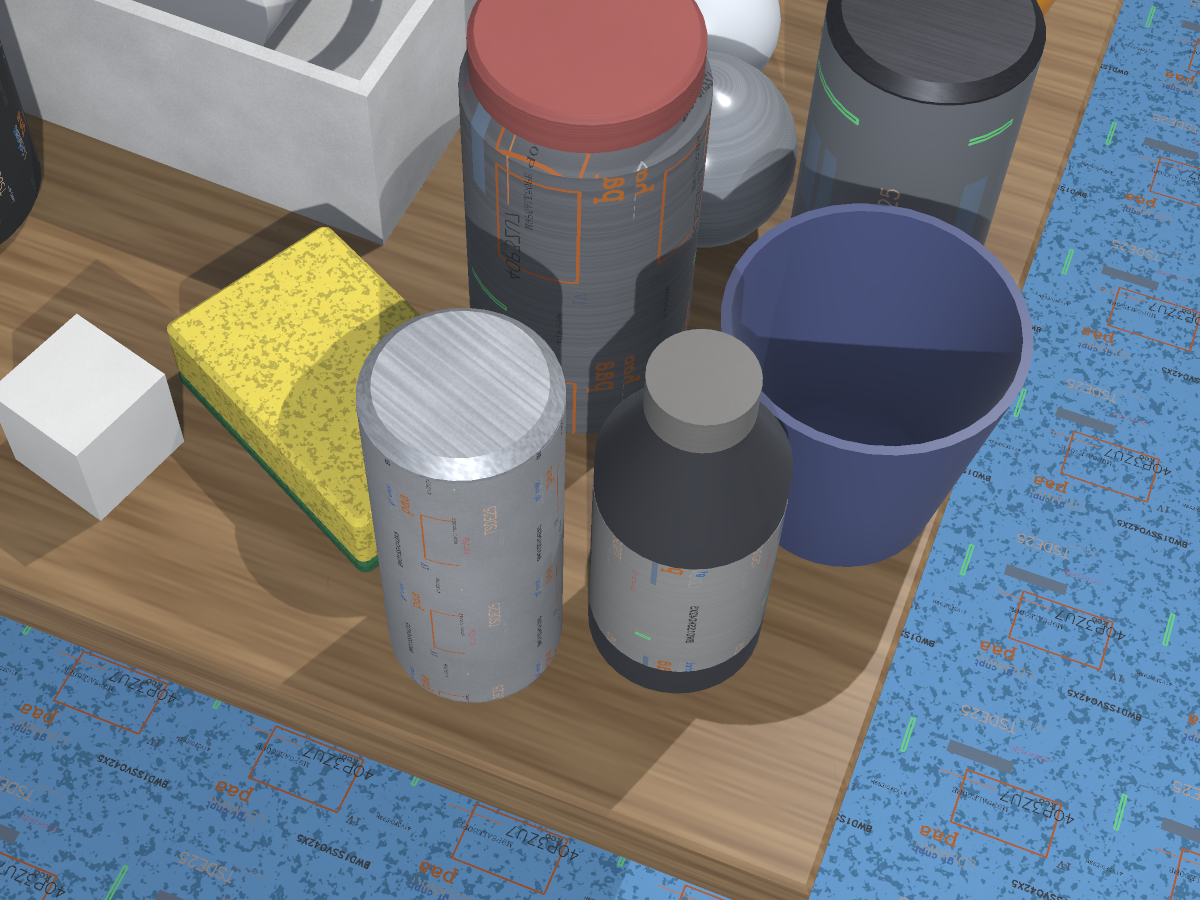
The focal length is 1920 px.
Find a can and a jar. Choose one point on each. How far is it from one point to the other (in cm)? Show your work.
Can: at (467, 498), depth ≈ 47.8 cm
Jar: at (586, 179), depth ≈ 52.2 cm
Difference across the image ≈ 9.0 cm
Depth difference = 52.2 - 47.8 = 4.4 cm
Straight-line distance = √(difference across the image² + depth difference²) = √(9.0² + 4.4²) = 10.0 cm
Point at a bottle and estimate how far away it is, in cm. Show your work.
Pixel: (687, 516)
Edge pixels: (592, 506), (784, 516)
Apparent span = √((784 - 592)² + (516 - 506)²) = 192 px
True span ≈ 5.2 cm
Distance = focal length · true span / apparent span = 1920 · 5.2 / 192 = 52.0 cm
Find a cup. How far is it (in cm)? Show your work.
Pixel: (876, 367)
Edge pixels: (844, 204), (928, 520)
Apparent span = √((928 - 844)² + (520 - 204)²) = 327 px
True span ≈ 9.9 cm
Distance = focal length · true span / apparent span = 1920 · 9.9 / 327 = 58.1 cm
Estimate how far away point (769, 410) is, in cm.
53.3
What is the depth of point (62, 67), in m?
0.67
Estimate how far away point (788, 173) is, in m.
0.65
